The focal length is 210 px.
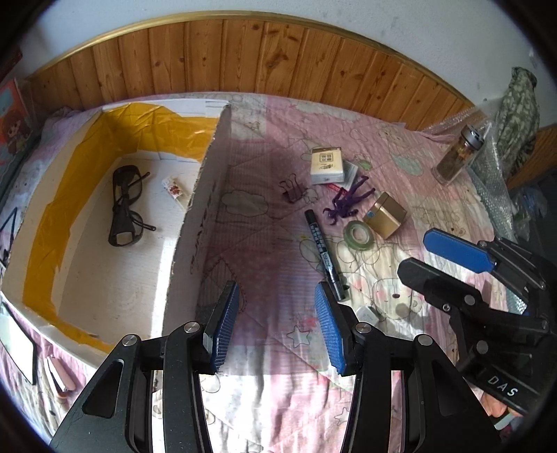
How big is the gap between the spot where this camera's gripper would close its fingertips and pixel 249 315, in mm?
120

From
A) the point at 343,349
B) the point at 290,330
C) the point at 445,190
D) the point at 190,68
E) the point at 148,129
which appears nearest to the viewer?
the point at 343,349

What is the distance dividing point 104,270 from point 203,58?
48.5 cm

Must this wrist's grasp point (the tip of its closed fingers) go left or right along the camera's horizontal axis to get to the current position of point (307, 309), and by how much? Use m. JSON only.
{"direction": "right", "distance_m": 0.039}

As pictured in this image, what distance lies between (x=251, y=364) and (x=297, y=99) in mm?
559

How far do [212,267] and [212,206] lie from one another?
74mm

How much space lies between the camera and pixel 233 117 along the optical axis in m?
0.399

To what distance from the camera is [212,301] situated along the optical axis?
0.232m

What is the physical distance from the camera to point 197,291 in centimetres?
21.6

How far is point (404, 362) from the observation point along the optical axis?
0.060 metres

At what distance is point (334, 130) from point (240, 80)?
265 mm

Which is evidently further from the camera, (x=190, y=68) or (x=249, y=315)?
(x=190, y=68)

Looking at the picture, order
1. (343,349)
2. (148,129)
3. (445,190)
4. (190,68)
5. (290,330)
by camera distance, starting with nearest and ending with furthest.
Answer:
(343,349) → (290,330) → (148,129) → (190,68) → (445,190)

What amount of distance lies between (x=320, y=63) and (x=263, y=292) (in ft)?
1.704

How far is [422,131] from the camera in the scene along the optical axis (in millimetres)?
557

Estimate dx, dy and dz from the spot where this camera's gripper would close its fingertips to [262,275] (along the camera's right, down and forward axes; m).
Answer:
(-0.016, 0.020, 0.126)

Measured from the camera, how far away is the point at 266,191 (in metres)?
0.319

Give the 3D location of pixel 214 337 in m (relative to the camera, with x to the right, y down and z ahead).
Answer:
(-0.023, 0.040, 0.072)

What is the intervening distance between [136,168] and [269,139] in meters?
0.244

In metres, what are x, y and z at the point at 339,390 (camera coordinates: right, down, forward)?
(0.077, 0.192, 0.197)

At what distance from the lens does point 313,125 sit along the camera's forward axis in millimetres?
432

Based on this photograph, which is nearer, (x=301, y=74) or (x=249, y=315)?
(x=249, y=315)

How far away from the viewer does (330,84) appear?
0.454 metres

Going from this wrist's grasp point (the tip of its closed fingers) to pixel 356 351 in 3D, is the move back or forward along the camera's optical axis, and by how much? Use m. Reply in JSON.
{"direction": "back", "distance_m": 0.064}

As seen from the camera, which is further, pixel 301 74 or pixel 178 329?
pixel 301 74

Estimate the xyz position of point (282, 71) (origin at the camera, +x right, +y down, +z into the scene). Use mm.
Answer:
(17, -388, 420)

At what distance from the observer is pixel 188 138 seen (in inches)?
11.04
